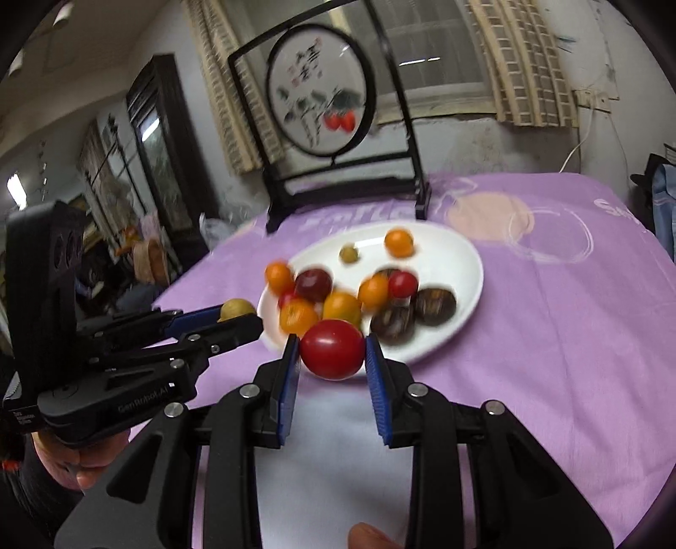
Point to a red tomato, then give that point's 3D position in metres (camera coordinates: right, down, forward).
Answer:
[332,349], at (-0.001, 0.031, 0.109)

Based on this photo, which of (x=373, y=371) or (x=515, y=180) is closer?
(x=373, y=371)

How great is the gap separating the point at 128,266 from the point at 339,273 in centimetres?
365.9

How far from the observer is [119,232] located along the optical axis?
2.414 meters

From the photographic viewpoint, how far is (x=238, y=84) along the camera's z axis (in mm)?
445

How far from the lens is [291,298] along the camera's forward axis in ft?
0.940

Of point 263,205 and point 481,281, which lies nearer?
point 481,281

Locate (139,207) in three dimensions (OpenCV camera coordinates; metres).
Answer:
(-1.642, -0.576, 1.679)

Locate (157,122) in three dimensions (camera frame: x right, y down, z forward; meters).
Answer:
(-1.107, -0.960, 1.124)

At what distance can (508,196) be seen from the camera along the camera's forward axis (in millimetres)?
366

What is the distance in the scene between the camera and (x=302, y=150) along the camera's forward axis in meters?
0.534

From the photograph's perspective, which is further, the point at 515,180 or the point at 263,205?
the point at 263,205

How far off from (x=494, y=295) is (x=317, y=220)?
0.393 m

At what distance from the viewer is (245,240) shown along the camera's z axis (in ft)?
1.856

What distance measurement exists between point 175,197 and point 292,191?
1.244 metres

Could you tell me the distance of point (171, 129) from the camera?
1.123 metres

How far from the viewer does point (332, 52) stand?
32.5 centimetres

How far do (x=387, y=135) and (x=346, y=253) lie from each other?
2.794ft
